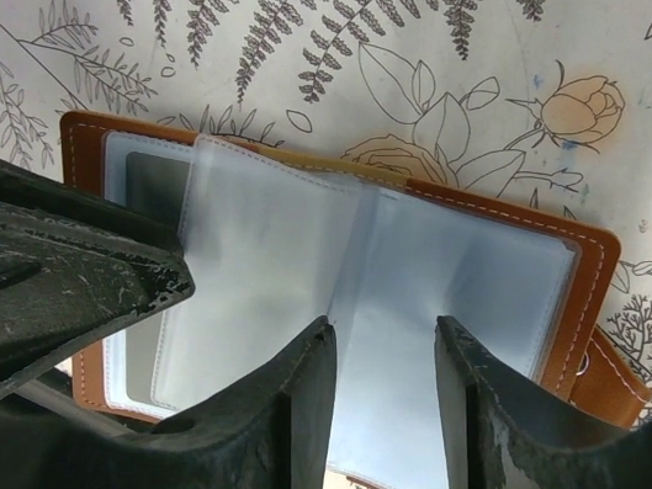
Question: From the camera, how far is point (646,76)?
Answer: 4.7 in or so.

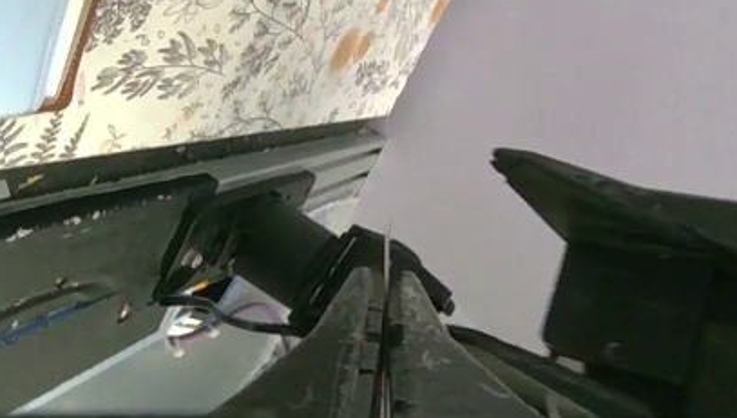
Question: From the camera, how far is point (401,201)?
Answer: 33.7 in or so.

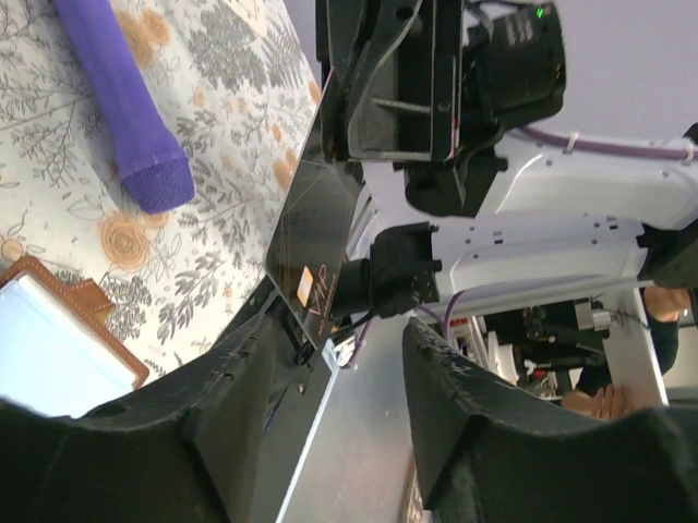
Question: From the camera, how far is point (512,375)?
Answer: 59.3 in or so.

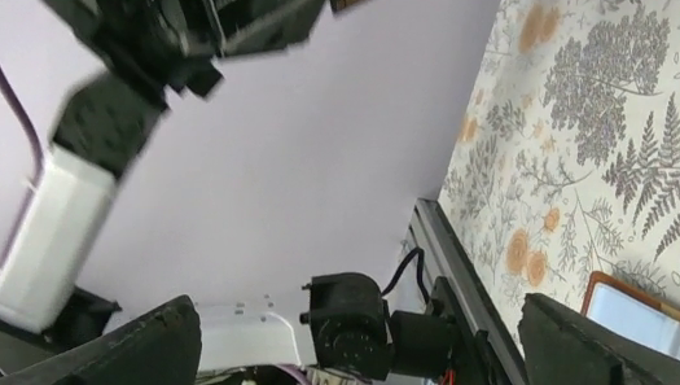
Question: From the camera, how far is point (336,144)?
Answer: 31.0 in or so.

